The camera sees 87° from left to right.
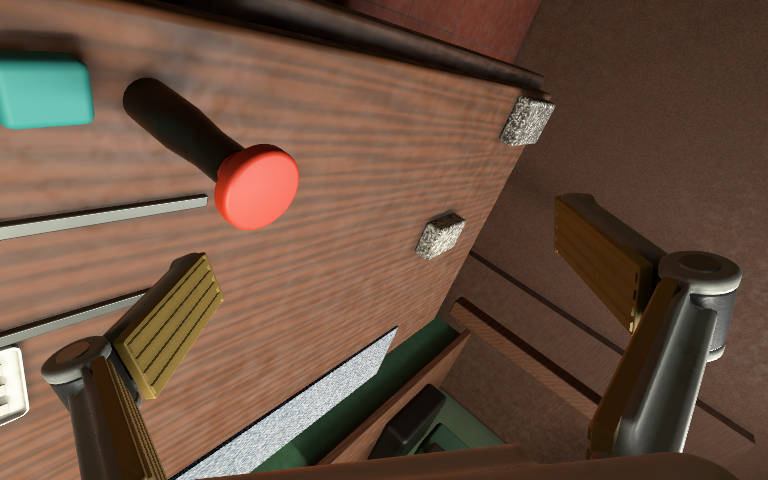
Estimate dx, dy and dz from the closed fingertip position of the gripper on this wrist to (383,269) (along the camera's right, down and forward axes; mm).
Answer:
(1, 71, 860)

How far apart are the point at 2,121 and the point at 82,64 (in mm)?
66

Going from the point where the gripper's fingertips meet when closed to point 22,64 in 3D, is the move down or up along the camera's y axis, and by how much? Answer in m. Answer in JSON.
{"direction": "up", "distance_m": 0.123}

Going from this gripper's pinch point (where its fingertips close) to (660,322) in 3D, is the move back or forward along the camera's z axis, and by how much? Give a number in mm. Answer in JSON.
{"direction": "back", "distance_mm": 83}

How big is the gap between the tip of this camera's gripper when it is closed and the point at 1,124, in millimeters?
305

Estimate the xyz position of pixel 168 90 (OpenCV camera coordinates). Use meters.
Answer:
(-0.189, -0.131, 0.356)

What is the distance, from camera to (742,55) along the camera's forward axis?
2287mm

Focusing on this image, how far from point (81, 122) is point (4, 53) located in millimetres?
59

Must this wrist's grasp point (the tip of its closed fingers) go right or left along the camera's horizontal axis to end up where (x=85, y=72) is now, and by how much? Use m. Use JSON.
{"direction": "left", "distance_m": 0.221}

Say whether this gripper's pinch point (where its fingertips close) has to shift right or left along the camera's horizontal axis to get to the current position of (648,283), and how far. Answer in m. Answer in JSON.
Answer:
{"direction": "right", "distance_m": 0.074}

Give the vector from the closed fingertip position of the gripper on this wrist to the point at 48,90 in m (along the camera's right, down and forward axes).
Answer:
(-0.239, -0.112, 0.120)

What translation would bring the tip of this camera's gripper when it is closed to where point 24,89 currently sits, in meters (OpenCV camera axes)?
(-0.247, -0.108, 0.110)

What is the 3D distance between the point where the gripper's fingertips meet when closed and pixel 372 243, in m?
0.730

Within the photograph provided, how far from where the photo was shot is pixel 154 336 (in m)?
0.134

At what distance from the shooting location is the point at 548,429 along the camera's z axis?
338.4 centimetres

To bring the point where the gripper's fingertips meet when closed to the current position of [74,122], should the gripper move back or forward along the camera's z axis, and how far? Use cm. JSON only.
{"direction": "forward", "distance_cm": 14.4}

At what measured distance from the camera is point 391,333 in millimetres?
1365

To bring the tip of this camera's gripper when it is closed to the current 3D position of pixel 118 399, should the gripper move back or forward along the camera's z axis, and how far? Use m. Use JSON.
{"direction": "back", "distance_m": 0.074}

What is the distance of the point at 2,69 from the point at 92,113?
0.060 metres

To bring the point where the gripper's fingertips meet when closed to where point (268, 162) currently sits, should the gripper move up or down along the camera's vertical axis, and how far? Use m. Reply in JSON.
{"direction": "up", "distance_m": 0.059}
